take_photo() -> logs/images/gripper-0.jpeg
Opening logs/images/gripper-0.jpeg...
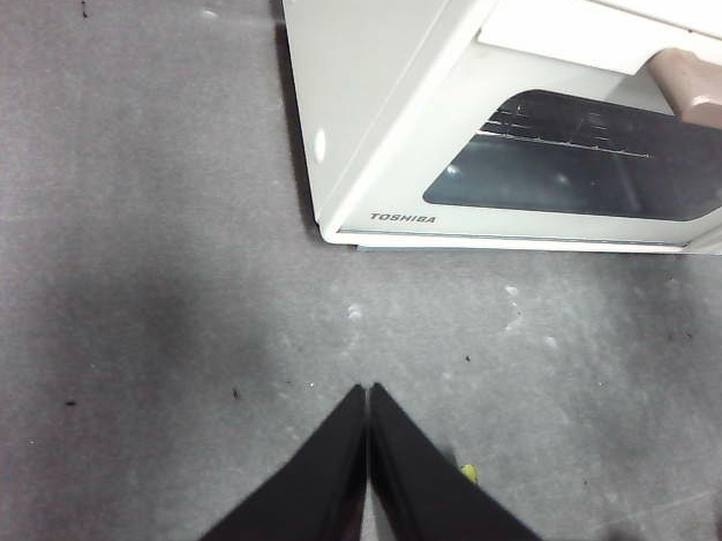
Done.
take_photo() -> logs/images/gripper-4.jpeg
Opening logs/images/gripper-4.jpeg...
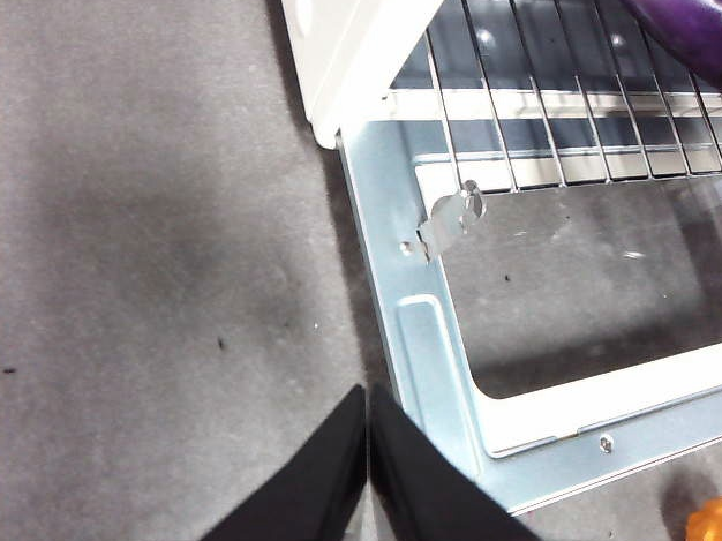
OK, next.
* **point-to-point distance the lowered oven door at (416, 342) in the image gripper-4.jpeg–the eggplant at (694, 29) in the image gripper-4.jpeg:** 20.9 centimeters
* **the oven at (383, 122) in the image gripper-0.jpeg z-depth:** 22.2 centimeters
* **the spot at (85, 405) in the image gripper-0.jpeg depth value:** 24.5 centimeters
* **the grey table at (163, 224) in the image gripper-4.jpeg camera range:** 22.5 centimeters
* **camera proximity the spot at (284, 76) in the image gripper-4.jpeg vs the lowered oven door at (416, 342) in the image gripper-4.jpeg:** the lowered oven door at (416, 342) in the image gripper-4.jpeg
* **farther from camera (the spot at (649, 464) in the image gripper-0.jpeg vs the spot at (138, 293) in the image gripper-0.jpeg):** the spot at (649, 464) in the image gripper-0.jpeg
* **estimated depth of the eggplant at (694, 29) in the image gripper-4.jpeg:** 25.3 centimeters
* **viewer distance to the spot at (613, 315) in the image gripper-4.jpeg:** 28.9 centimeters
